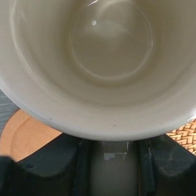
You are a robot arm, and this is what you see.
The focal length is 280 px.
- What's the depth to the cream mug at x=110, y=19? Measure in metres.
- That's 0.17 metres.
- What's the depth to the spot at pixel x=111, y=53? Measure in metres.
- That's 0.17 metres.
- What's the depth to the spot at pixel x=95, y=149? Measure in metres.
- That's 0.11 metres.
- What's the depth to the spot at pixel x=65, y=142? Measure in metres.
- That's 0.10 metres.
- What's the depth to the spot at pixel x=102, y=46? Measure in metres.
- That's 0.17 metres.
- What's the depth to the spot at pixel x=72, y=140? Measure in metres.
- That's 0.10 metres.
